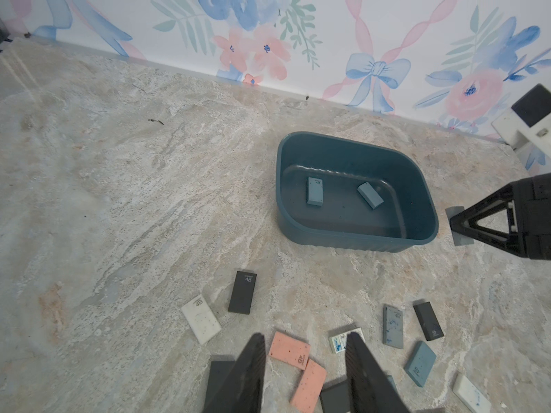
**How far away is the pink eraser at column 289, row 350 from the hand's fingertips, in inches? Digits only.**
7.6

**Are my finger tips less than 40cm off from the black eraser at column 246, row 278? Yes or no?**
Yes

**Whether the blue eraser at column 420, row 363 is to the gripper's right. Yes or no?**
Yes

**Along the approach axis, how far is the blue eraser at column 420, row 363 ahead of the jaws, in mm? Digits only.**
117

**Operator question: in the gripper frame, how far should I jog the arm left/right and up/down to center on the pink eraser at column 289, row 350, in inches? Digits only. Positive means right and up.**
-0.8, -6.4

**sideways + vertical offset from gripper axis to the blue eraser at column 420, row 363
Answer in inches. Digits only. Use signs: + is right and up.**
5.7, -8.2

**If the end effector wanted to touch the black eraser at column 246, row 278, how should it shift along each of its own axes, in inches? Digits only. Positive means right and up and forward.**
-2.9, -4.4, 6.1

